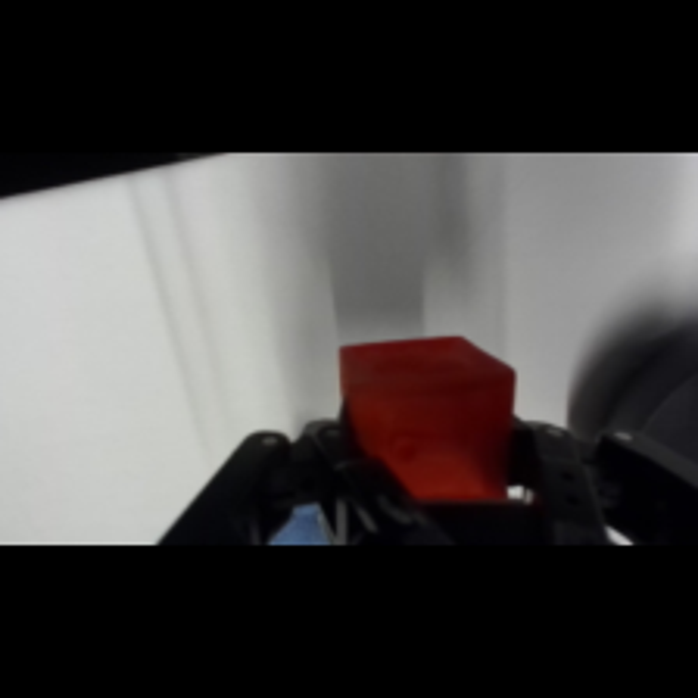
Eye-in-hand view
- Report the depth value at the black bowl @ [640, 391]. In millimetres, please. Spell it out.
- two hundred twenty-four millimetres
- Report the depth value at the red cube @ [425, 419]. In millimetres, please. Spell it out.
- one hundred seventeen millimetres
- Report the depth value at the spot at pixel [671, 334]. In millimetres, please. Spell it out.
- two hundred forty millimetres
- Report the depth value at the spot at pixel [48, 300]. In millimetres, please. Spell it out.
- two hundred fifty-seven millimetres
